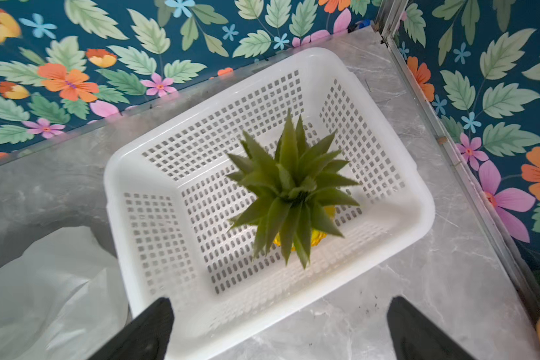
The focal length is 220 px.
Quick check: width of the white perforated basket? Measure in inches.
=> 14.1
Estimate the distance between the camera and the white perforated basket. Measure in inches.
=> 12.5
Tell me how far it is between the basket pineapple at x=293, y=190 and the white perforated basket at x=154, y=224. Measure in inches.
=> 9.7
What is the depth value of the basket pineapple? Measure in inches.
=> 6.4
